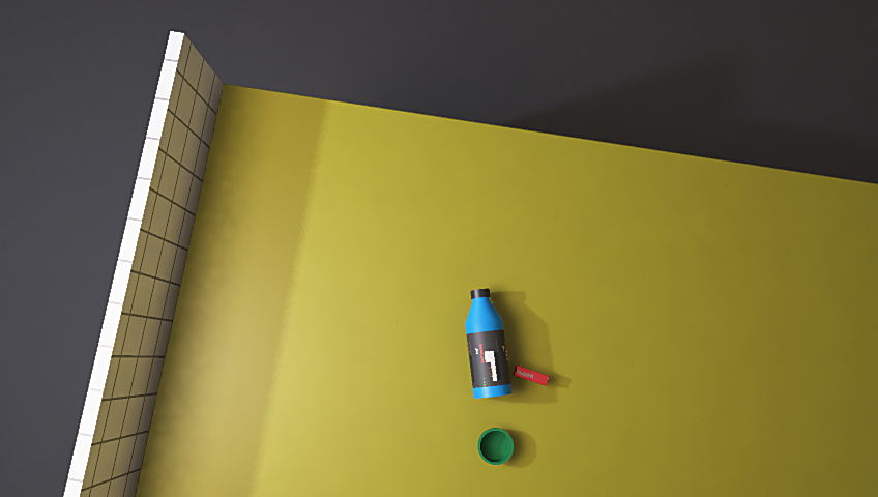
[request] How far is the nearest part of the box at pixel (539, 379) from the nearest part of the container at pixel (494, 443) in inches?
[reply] 3.3
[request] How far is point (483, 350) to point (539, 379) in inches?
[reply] 4.1
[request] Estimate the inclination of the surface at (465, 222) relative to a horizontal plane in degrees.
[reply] 0
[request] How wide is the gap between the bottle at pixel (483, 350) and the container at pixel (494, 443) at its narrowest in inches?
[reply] 1.9
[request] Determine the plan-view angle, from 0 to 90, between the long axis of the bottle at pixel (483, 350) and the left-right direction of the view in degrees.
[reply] 83
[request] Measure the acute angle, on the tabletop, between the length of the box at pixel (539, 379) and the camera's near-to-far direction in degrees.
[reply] 72
